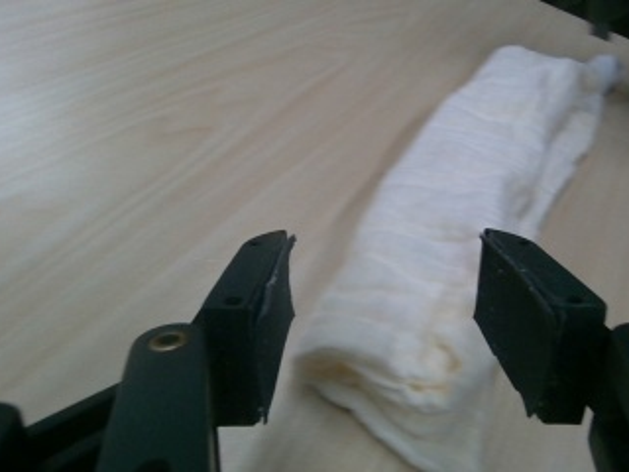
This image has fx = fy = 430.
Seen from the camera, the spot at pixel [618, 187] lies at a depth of 0.256 m.
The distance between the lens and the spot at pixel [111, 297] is 0.159 m.
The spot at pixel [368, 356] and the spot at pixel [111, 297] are 0.095 m apart.
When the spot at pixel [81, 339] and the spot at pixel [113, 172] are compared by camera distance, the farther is the spot at pixel [113, 172].
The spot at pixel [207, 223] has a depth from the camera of 0.188 m.
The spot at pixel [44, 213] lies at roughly 0.178 m from the camera.
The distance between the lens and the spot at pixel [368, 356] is 0.143 m.
